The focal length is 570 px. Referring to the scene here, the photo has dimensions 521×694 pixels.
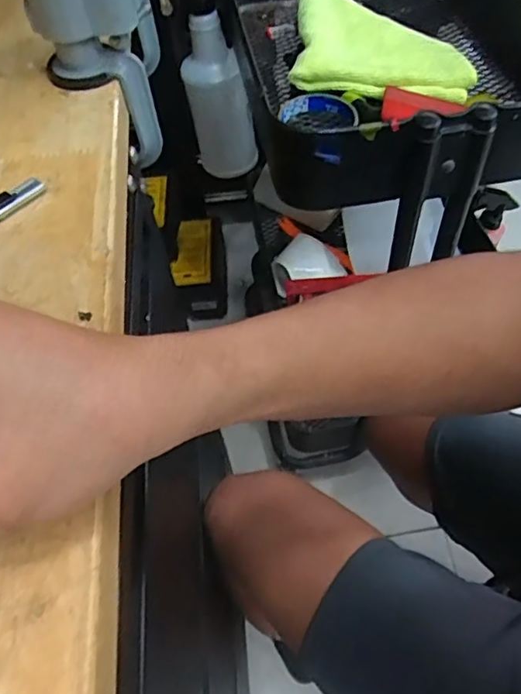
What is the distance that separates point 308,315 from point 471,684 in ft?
1.152

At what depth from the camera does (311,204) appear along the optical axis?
525 mm

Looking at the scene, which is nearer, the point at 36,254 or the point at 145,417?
the point at 145,417

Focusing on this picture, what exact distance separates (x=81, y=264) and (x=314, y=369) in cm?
14.0

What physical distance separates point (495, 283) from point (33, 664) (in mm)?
250

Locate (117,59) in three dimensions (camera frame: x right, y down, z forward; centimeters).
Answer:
(-9.6, -19.5, 38.3)

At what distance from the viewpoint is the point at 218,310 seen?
1251 millimetres

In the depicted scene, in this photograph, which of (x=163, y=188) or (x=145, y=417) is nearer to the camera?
(x=145, y=417)

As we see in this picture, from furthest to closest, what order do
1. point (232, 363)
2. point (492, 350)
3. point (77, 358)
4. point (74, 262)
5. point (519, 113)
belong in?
point (519, 113) > point (74, 262) > point (492, 350) > point (232, 363) > point (77, 358)

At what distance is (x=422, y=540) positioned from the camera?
1.037 metres

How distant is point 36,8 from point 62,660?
1.171 feet

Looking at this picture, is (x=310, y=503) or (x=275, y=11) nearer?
(x=310, y=503)

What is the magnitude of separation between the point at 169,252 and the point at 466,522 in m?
0.824

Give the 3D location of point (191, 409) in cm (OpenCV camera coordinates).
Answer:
(-2.5, 2.3, 21.2)

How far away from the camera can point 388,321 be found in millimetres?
260

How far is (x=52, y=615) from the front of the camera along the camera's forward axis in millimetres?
210

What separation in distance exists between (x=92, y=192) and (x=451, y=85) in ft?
1.403

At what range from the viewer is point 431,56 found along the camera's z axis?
1.936ft

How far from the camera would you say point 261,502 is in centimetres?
52.0

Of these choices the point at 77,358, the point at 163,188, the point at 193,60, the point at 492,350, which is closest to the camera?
the point at 77,358

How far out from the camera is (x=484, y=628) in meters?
0.459

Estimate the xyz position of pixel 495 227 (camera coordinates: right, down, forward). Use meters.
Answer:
(0.334, -0.170, 0.783)

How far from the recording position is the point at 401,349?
0.259 metres
